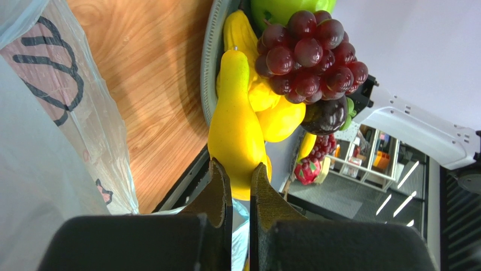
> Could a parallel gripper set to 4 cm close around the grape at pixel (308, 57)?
Yes
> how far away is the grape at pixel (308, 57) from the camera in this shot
17.0 cm
